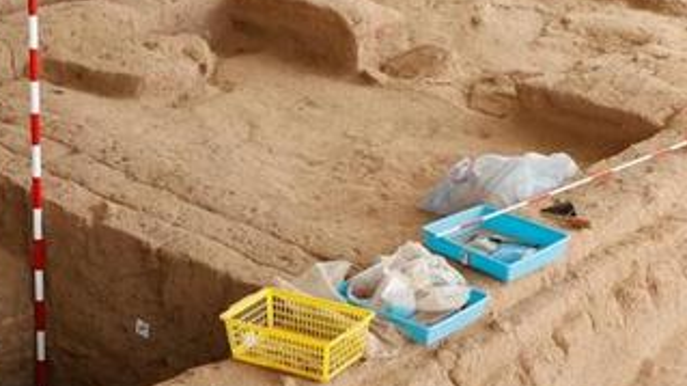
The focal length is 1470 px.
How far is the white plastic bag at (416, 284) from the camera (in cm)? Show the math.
Edges: (351, 275), (469, 298)
Physical span ≈ 33.8 cm
Span in pixels = √((469 - 351)² + (298 - 275)²) = 120 px
Distance = focal length × physical span / span in pixels = 1470 × 33.8 / 120 = 414.0 cm
